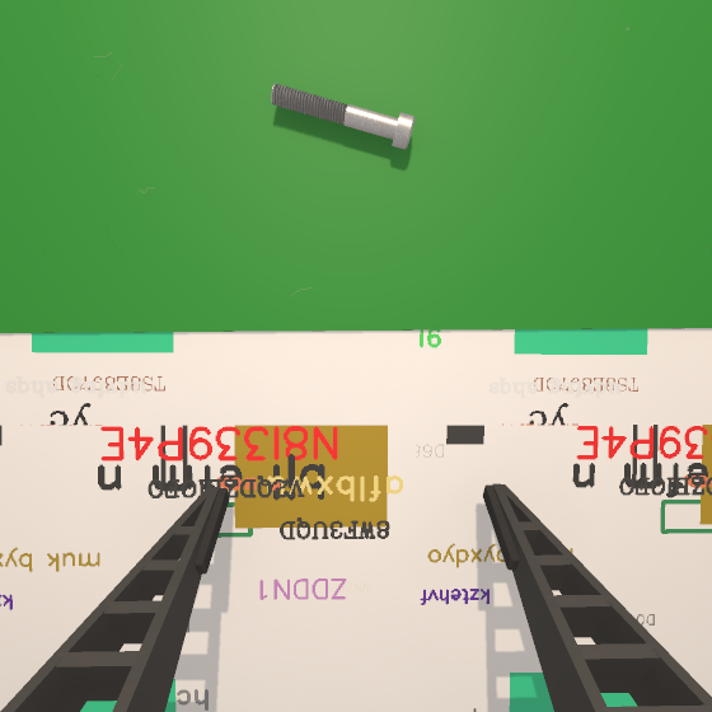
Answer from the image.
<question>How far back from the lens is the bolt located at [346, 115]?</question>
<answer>0.12 meters</answer>
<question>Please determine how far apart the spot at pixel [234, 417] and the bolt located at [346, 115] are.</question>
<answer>0.10 meters</answer>
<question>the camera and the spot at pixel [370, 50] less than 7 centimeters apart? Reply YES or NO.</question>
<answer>NO</answer>
